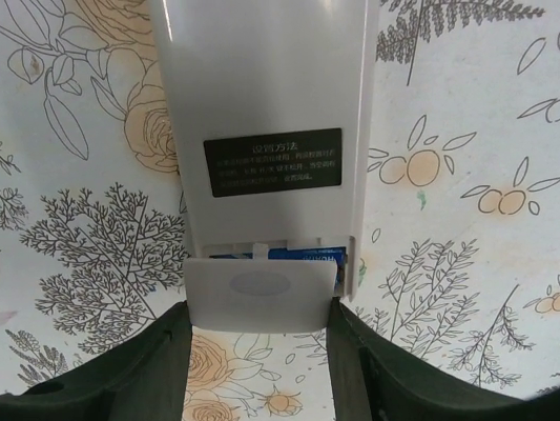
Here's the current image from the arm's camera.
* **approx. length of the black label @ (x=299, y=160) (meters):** 0.037
